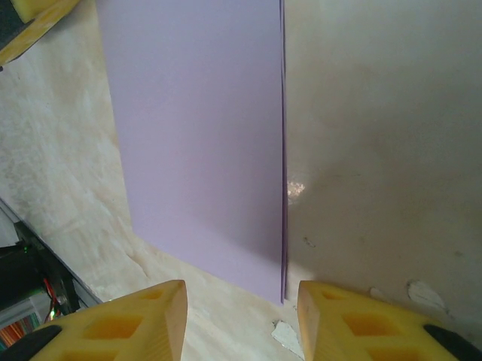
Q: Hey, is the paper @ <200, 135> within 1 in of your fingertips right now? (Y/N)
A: N
